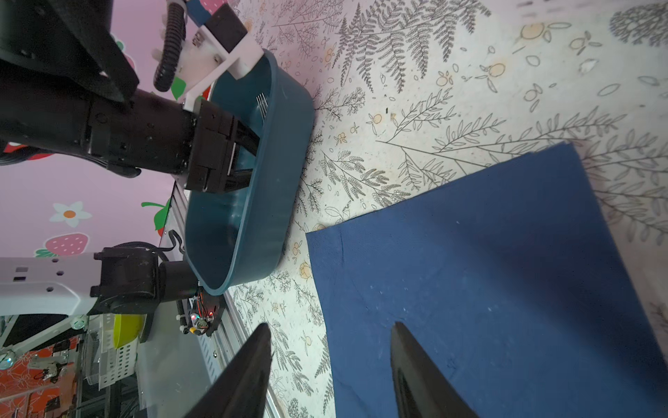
At what distance from the camera does the spot at 605,43 appear? [cm] Digits only.
11.9
Please determine how far apart the spot at 480,216 and the spot at 255,190 are. [cm] Digits only.
17.7
How far away from the viewer does the spot at 506,148 sit? [cm] Digits only.
14.3
distance camera the spot at 554,283
[cm] Digits only.
12.1
Is it the spot at 255,190 or the spot at 341,66 that's farther from the camera?
spot at 341,66
Distance between the spot at 554,283 and the spot at 341,66 please
[cm] Digits only.
23.9
Between the spot at 480,216 and the spot at 310,43, which is further from where the shot was taken?
spot at 310,43
